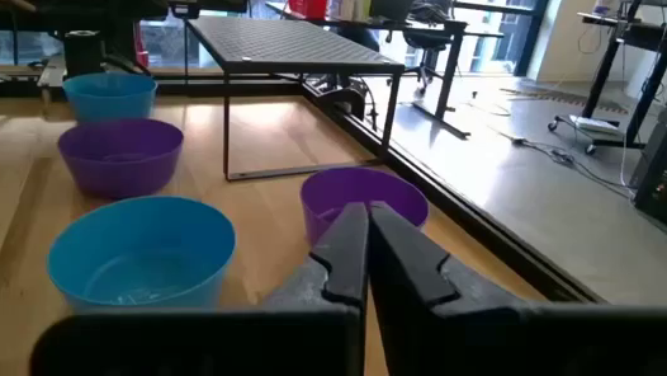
To point right at the blue bowl near column 141, row 254, I need to shift 6.4 inches left and 5.4 inches down.
The fingertips would draw even with the blue bowl near column 141, row 254 after a forward move of 7.1 inches.
The arm's lateral step to align the jaws with the round bowl near column 336, row 187 is 0.2 inches left.
The side offset from the fingertips to the purple bowl near column 136, row 141 works out to 9.4 inches left.
